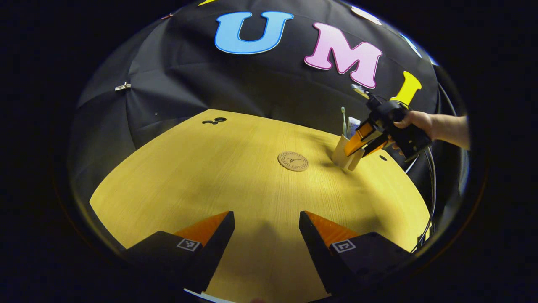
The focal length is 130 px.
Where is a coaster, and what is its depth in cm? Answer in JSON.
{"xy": [292, 160], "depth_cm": 36.3}
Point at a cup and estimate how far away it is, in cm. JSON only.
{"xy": [340, 152], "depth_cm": 37.0}
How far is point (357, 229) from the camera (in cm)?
19.0
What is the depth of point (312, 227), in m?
0.106
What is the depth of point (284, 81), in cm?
47.5
